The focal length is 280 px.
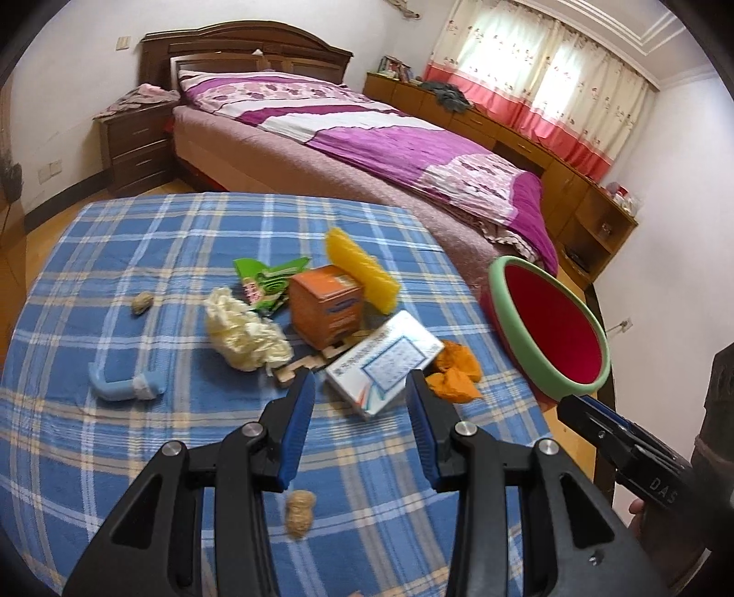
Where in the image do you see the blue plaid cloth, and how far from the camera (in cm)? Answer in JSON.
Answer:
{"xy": [152, 230], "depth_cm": 26.5}

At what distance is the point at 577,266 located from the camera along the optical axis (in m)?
1.963

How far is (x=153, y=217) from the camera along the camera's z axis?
11.02 inches

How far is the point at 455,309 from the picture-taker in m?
0.325

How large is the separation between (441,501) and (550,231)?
2952mm

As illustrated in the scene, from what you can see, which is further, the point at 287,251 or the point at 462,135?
the point at 462,135

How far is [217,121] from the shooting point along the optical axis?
0.960 metres

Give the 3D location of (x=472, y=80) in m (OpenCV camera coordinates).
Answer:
(1.258, -2.575, 2.317)

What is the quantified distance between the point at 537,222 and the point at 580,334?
559 mm

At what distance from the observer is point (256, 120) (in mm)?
957

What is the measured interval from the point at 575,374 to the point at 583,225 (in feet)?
7.650

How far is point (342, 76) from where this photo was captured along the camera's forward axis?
2200 mm

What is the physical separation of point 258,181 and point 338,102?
1.133m

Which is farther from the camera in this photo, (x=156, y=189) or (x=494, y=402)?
(x=156, y=189)

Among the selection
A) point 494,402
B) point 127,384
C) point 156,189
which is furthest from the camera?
point 156,189

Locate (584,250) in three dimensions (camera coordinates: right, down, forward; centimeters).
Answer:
(205.5, -48.9, 199.9)

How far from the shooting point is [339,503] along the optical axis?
15.4 centimetres

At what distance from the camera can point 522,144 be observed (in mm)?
2218
